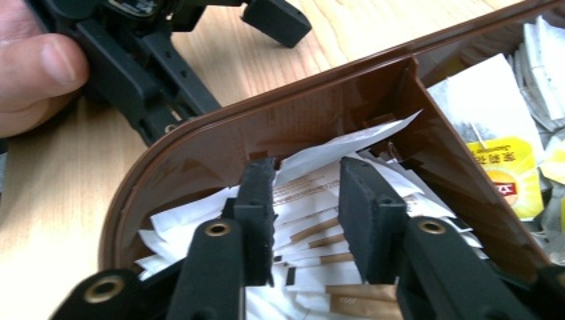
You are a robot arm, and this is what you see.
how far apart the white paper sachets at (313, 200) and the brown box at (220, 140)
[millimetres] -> 44mm
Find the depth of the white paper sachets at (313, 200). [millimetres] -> 106mm
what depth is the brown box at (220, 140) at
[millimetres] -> 116mm
